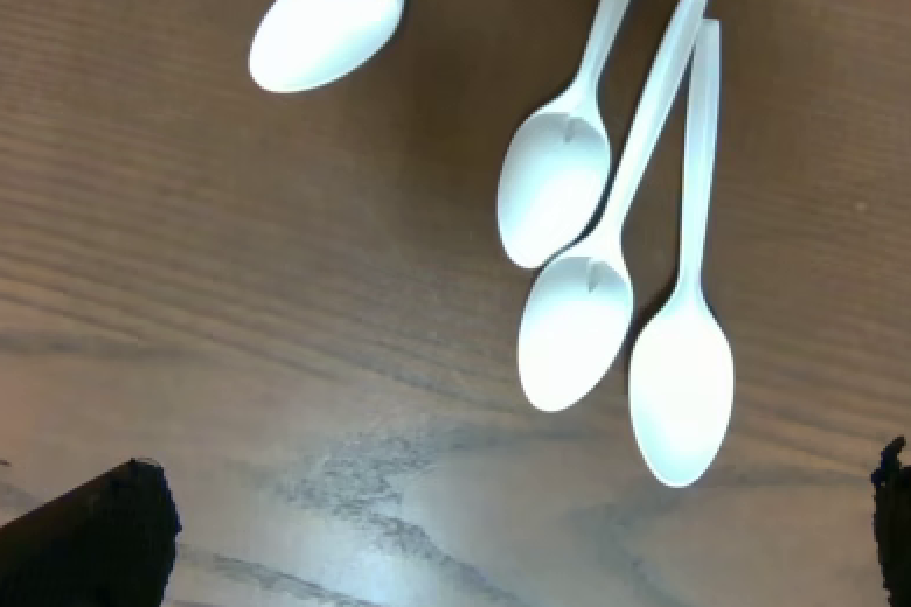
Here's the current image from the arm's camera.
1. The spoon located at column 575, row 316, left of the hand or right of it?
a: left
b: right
b
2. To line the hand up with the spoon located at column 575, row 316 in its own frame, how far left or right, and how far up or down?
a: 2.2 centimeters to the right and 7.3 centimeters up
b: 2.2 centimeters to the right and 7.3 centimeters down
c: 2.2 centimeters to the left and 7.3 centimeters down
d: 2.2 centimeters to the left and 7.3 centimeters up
b
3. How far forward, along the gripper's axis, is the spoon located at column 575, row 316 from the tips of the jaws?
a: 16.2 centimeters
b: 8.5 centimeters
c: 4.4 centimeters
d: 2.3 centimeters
a
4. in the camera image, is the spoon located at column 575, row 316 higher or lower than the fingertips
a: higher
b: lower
a
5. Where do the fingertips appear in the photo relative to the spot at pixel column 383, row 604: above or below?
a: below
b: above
b
